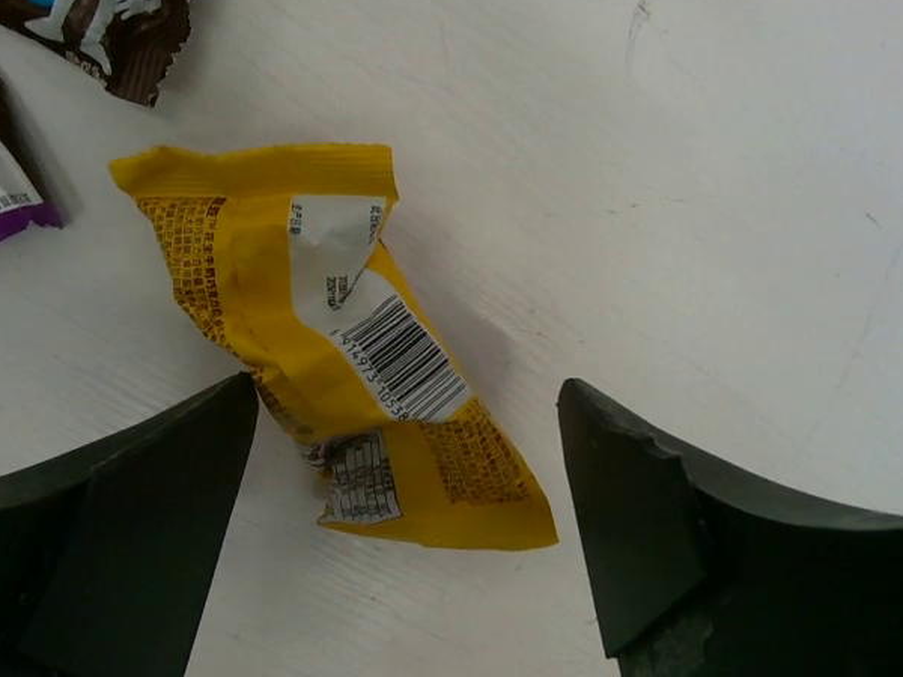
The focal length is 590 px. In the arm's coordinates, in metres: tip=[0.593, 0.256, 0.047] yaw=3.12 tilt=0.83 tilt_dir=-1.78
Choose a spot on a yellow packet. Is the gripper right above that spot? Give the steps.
Yellow packet: at (325, 346)
Spot straight below the gripper: (406, 390)
Error right in the picture ≈ -0.020 m
Error up in the picture ≈ 0.013 m
Picture right, in the arm's axes = (cos(yaw), sin(yaw)) = (cos(3.12), sin(3.12)) = (-1.000, 0.022)
Picture up, in the arm's axes = (-sin(yaw), cos(yaw)) = (-0.022, -1.000)
Move = error right · picture right + error up · picture up = -0.020 · (-1.000, 0.022) + 0.013 · (-0.022, -1.000) = (0.020, -0.013) m
Goal = tip + move = (0.593, 0.256) + (0.020, -0.013) = (0.613, 0.243) m
Distance to move = √(0.020² + (-0.013)²) = 0.024 m
Lined up (within 0.02 m)? 0.024 ≥ 0.02, so no
